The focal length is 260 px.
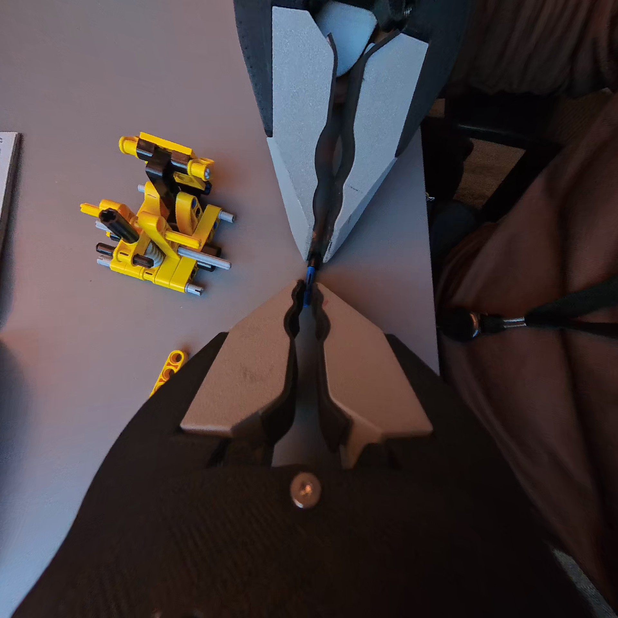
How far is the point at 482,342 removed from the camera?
0.691 feet

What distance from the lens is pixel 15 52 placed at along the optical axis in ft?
0.54

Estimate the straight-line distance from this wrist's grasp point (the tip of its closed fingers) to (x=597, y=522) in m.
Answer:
0.23

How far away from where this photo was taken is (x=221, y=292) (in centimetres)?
14.8

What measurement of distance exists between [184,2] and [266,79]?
18.0 centimetres

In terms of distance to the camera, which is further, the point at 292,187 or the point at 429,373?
the point at 292,187

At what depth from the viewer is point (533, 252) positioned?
0.632 ft

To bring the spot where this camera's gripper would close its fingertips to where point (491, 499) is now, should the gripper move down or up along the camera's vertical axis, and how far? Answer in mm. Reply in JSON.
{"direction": "down", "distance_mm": 53}

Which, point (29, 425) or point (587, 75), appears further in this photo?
point (587, 75)

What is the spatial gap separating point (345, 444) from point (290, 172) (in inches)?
4.57

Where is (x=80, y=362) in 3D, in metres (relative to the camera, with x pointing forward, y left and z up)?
(0.130, 0.114, -0.027)

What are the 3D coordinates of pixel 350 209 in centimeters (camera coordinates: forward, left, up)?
(13.4, -2.2, 5.1)

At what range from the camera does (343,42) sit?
119mm

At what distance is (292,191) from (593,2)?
0.30m

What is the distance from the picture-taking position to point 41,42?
17.0 cm

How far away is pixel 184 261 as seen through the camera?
14.1 centimetres

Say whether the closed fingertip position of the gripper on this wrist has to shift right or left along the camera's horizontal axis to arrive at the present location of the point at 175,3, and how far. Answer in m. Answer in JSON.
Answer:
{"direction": "left", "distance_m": 0.099}

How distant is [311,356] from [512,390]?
0.531 ft

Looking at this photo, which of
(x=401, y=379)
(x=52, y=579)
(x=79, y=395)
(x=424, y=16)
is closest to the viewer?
(x=52, y=579)

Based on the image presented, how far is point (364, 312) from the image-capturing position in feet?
0.52

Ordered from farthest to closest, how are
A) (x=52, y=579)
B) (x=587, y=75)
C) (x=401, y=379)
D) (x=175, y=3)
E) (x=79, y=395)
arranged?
(x=587, y=75) → (x=175, y=3) → (x=79, y=395) → (x=401, y=379) → (x=52, y=579)

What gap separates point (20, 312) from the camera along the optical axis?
0.431ft

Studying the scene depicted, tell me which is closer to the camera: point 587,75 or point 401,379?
point 401,379

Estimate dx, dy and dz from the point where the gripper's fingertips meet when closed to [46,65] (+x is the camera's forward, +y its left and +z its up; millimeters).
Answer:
(14, 168, 141)

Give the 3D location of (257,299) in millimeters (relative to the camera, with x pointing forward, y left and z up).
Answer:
(150, 29, 6)

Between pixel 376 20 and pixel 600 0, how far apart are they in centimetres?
23.9

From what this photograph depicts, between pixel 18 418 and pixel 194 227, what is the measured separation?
12.3 centimetres
